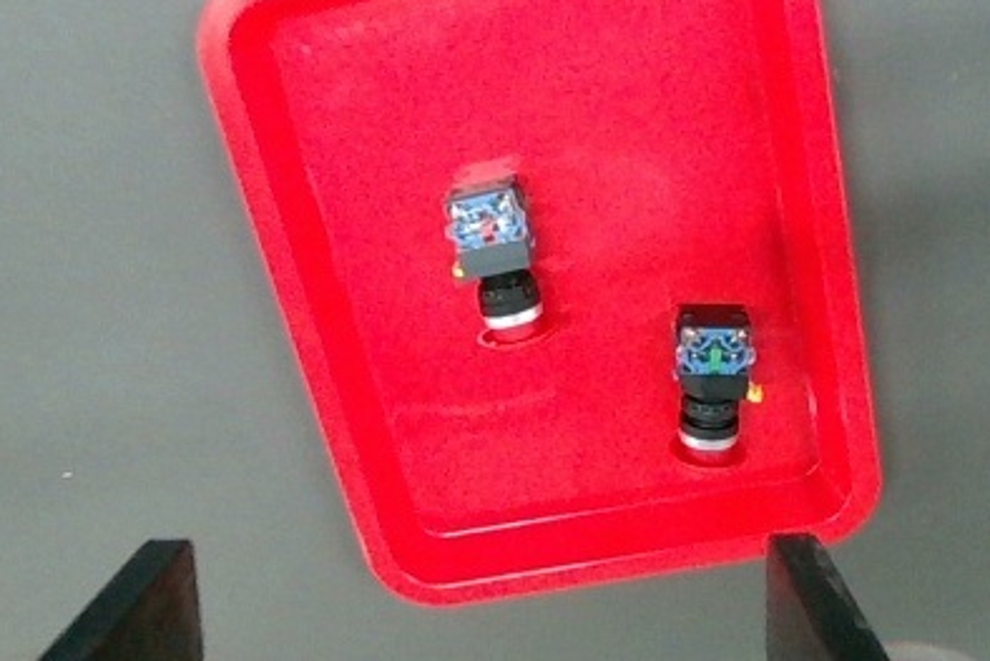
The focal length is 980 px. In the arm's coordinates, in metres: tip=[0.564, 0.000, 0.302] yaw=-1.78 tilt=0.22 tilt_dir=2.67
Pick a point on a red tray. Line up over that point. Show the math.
Red tray: at (616, 43)
Spot straight below the gripper: (562, 170)
Offset right in the picture: about 0.026 m
Offset up in the picture: about 0.060 m
Picture right, in the arm's axes = (cos(yaw), sin(yaw)) = (cos(-1.78), sin(-1.78)) = (-0.208, -0.978)
Picture up, in the arm's axes = (-sin(yaw), cos(yaw)) = (0.978, -0.208)
Move = offset right * picture right + offset up * picture up = 0.026 * (-0.208, -0.978) + 0.060 * (0.978, -0.208) = (0.053, -0.038) m
Goal = tip + move = (0.564, 0.000) + (0.053, -0.038) = (0.617, -0.038) m
Length of the move = sqrt(0.053^2 + (-0.038)^2) = 0.065 m
Lined up to begin with (within 0.02 m)? 0.065 >= 0.02, so no
